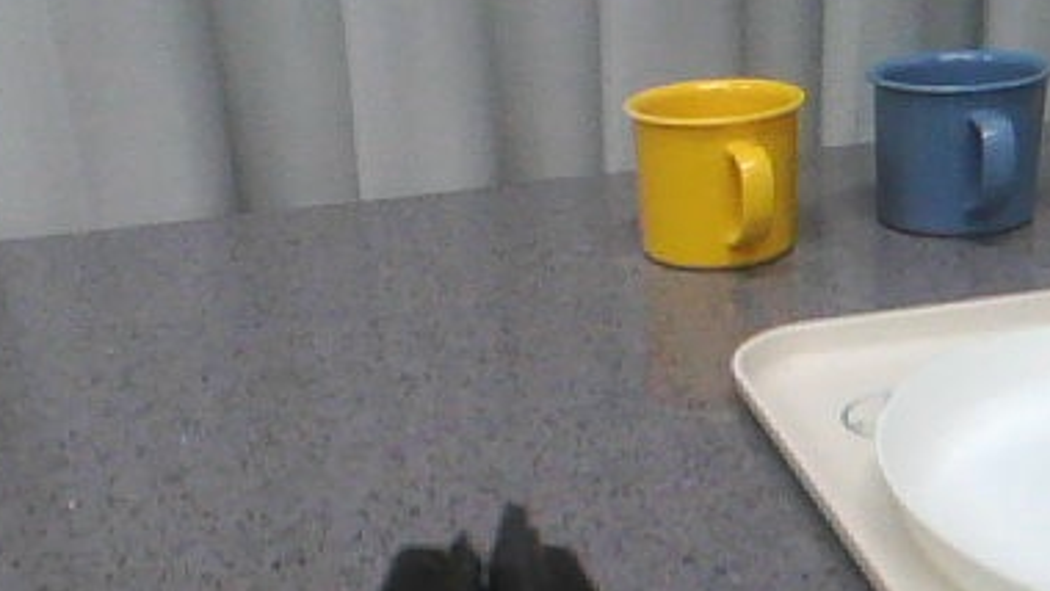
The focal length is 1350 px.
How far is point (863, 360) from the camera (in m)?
0.480
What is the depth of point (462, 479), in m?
0.428
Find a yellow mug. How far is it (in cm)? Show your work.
Pixel: (714, 136)
Edge pixels: (639, 172), (797, 172)
Apparent span = 797 - 639 = 158 px
Actual span ≈ 6.7 cm
Distance = focal length · actual span / apparent span = 1350 · 6.7 / 158 = 57.2 cm
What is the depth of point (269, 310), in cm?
59.4
